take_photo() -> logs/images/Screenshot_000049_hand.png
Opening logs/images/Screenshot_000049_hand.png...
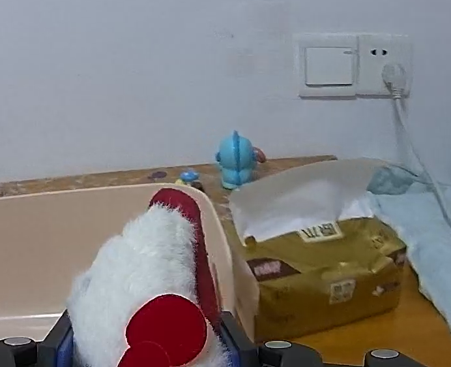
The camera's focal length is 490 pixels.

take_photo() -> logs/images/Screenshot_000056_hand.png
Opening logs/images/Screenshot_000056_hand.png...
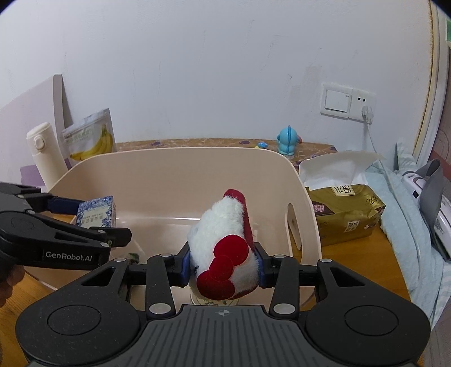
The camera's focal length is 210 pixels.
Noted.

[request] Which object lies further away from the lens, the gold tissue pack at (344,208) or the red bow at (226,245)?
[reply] The gold tissue pack is the more distant one.
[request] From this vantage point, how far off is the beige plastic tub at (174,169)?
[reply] 27.7cm.
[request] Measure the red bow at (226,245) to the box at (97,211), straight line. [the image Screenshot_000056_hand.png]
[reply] Around 16.4cm, point to point.
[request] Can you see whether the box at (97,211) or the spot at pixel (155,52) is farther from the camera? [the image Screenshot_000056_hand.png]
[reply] the spot at pixel (155,52)
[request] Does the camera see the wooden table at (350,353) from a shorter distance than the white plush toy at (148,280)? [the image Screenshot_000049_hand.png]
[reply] no
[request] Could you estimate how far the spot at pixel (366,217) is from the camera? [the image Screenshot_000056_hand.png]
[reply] I'd estimate 23.9cm.
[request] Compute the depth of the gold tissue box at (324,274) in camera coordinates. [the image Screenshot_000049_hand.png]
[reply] About 35.4cm.
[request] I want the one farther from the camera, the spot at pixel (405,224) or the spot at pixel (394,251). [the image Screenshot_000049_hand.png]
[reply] The spot at pixel (405,224).
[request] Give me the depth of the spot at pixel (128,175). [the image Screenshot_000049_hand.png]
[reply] Roughly 67.6cm from the viewpoint.
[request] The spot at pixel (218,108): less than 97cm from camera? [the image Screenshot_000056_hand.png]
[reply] yes
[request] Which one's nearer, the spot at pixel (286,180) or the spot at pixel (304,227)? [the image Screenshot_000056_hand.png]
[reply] Pretty sure it's the spot at pixel (304,227).
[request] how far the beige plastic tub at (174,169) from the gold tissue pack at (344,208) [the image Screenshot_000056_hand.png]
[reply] 23.0cm or so.
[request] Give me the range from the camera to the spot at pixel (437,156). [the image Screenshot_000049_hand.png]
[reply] Approximately 73.7cm.
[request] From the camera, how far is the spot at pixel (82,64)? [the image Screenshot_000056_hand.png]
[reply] I'd estimate 43.2cm.
